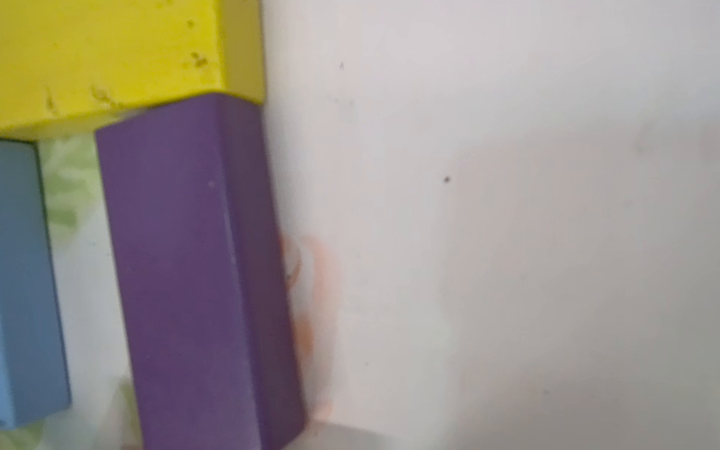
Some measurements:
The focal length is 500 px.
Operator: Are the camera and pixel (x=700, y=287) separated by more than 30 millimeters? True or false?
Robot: True.
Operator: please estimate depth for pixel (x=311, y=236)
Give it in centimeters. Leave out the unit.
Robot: 10
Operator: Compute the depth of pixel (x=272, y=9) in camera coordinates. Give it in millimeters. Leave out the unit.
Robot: 99
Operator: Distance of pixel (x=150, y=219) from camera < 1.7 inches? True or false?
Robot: False.
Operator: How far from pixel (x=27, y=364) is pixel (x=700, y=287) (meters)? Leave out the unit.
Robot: 0.14
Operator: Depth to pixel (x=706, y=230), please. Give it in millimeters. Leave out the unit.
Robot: 74
